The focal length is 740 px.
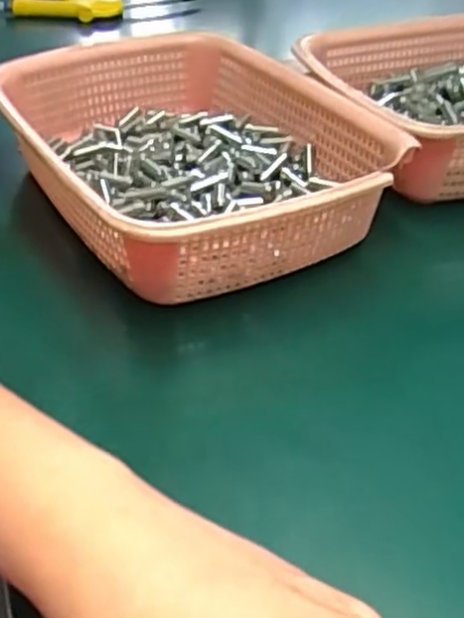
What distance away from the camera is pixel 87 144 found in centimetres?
56.9

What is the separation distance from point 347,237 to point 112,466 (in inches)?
10.53

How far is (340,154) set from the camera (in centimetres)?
53.0

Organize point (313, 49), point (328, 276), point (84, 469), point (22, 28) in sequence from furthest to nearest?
1. point (22, 28)
2. point (313, 49)
3. point (328, 276)
4. point (84, 469)

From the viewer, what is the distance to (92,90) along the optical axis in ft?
1.977

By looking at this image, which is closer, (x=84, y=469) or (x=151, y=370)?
(x=84, y=469)

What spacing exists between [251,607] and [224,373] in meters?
0.200

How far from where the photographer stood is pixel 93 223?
1.354 ft

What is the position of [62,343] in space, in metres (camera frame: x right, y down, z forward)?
(-0.102, 0.020, 0.437)

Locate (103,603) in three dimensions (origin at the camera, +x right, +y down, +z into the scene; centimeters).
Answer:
(-3.7, 8.5, 22.0)

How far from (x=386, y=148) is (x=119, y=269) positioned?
0.626 ft

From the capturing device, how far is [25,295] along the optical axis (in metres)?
0.458

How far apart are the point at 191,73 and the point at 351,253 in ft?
0.773

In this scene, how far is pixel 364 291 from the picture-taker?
0.463 m

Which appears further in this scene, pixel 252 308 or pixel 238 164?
pixel 238 164

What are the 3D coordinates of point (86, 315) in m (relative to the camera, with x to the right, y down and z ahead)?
(-0.090, 0.004, 0.453)

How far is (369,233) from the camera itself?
496 mm

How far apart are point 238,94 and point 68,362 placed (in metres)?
0.296

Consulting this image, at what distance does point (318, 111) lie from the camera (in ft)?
1.774

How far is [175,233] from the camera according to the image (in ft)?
1.235

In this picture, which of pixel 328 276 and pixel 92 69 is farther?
pixel 92 69

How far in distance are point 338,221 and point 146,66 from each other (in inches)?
10.08

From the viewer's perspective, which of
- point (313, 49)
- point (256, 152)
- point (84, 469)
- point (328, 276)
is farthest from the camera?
point (313, 49)
